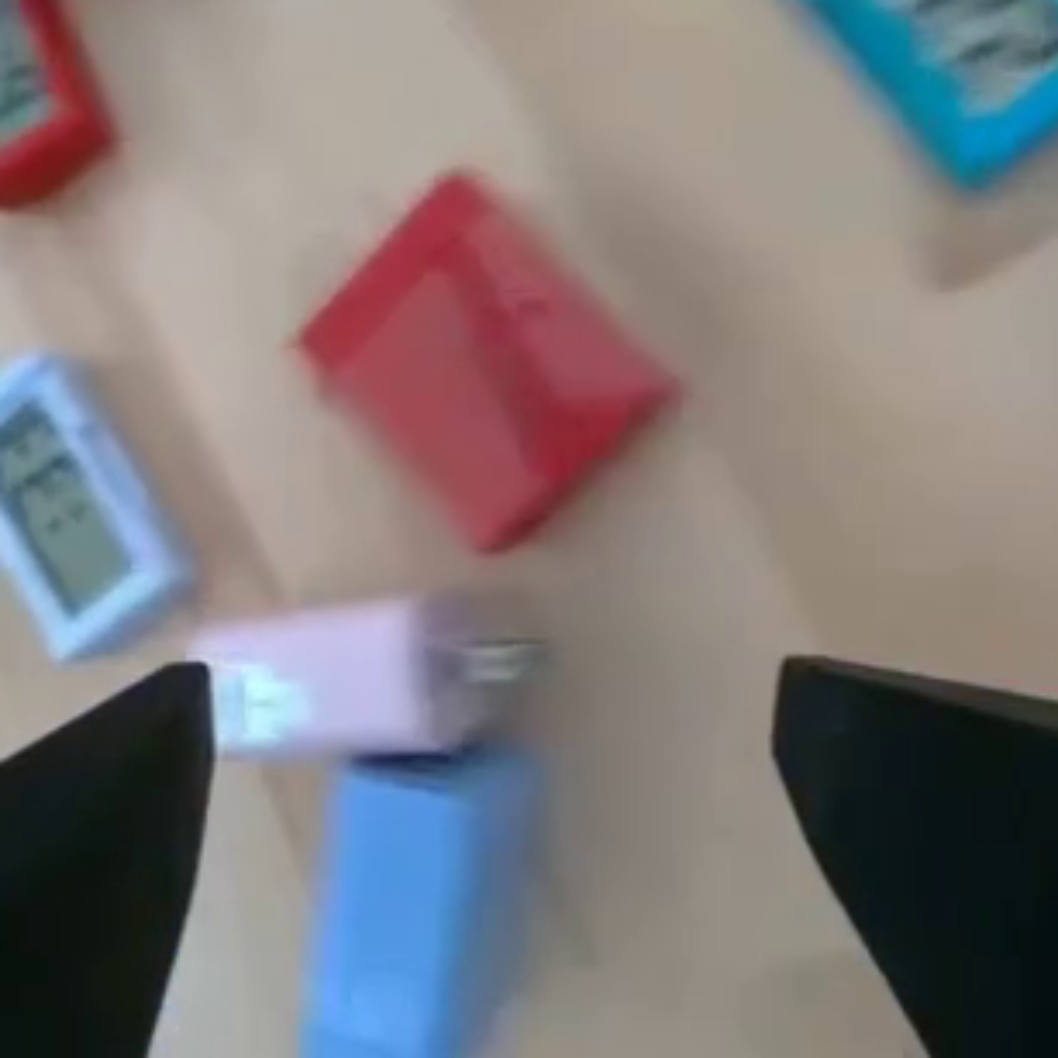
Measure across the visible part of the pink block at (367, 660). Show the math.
Real size ≈ 2.7 cm
Opposite edges: (363, 603), (374, 758)
Size in the image = √((374 − 363)² + (758 − 603)²) = 155 px
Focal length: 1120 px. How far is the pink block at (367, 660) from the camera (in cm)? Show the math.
Distance = focal length × real size ÷ size in the image = 1120 × 2.7 ÷ 155 = 19.5 cm
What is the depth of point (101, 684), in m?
0.26
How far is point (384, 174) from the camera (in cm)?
23.4
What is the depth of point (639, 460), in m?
0.22
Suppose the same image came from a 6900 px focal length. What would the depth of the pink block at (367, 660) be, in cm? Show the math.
Distance = focal length × real size ÷ size in the image = 6900 × 2.7 ÷ 155 = 120.2 cm
